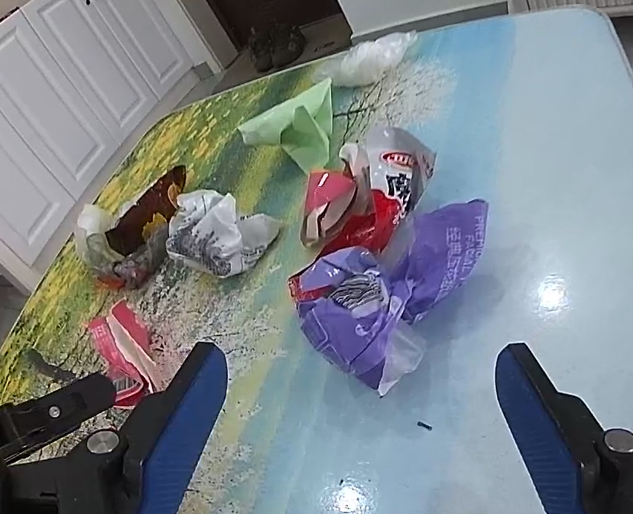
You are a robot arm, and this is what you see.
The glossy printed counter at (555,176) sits 21.7 cm from the camera.
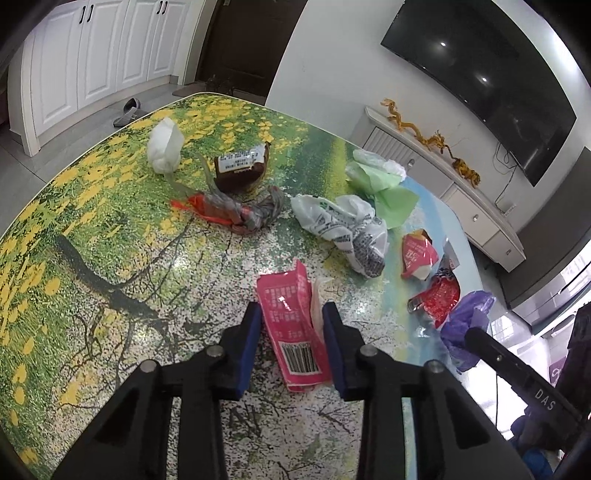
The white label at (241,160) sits 16.9 cm from the camera.
